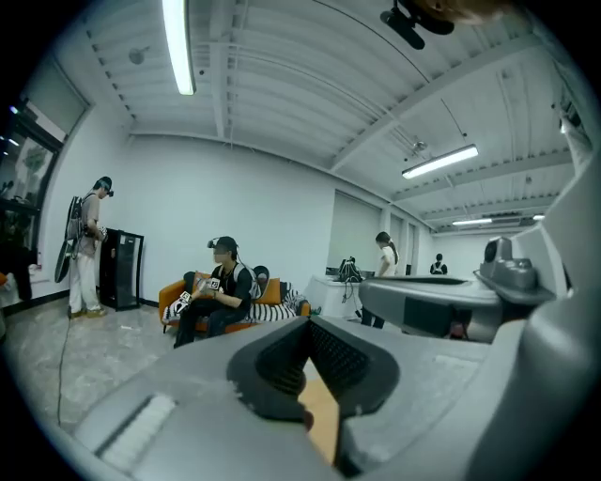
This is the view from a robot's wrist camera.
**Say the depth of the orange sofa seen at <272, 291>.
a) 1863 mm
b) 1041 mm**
a

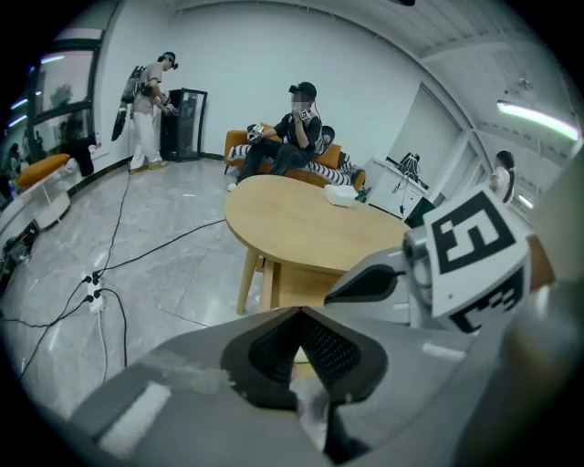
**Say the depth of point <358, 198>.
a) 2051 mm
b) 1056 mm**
a

